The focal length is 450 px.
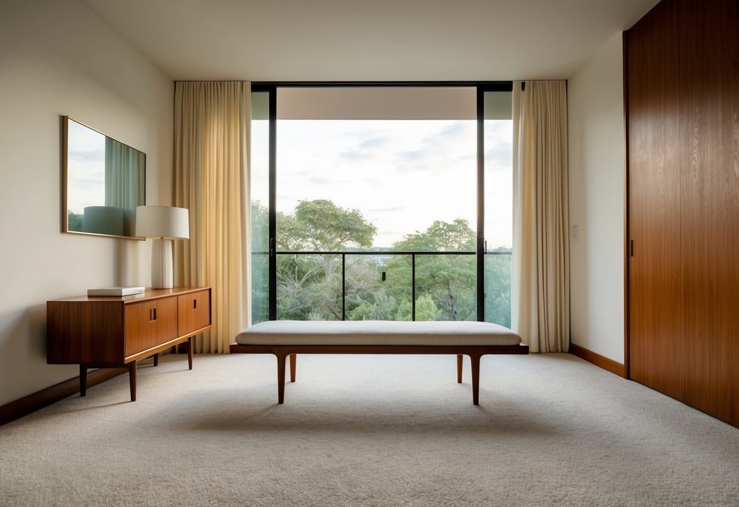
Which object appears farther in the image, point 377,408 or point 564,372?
point 564,372

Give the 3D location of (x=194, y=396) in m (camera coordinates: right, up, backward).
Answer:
(-1.09, -0.89, -2.80)

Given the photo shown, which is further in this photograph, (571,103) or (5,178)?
(571,103)

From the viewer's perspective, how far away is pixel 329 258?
6312 millimetres

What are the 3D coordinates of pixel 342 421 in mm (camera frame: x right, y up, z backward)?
(-140, -874, -2348)

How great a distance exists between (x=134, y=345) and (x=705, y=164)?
338 cm

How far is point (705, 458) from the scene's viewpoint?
188 centimetres

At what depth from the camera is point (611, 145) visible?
11.5 feet

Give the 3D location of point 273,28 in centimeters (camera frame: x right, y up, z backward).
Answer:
(-70, 164, -330)

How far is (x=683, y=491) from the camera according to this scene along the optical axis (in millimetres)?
1603

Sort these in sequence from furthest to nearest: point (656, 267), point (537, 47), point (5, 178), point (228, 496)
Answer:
point (537, 47) → point (656, 267) → point (5, 178) → point (228, 496)

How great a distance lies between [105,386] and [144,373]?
0.32m

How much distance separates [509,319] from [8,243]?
3880 mm

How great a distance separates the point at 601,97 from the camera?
3.67 meters

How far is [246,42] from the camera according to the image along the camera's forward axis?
3.50 m

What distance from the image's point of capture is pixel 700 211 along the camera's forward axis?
2.53 meters

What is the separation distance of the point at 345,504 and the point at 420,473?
0.35 meters

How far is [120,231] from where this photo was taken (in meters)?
3.31

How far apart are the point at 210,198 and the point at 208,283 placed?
0.79m

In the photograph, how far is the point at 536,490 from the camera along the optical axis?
1.61m

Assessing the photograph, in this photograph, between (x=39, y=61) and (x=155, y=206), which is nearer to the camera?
(x=39, y=61)

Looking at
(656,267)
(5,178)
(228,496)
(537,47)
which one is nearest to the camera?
(228,496)

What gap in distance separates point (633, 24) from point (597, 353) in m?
2.51
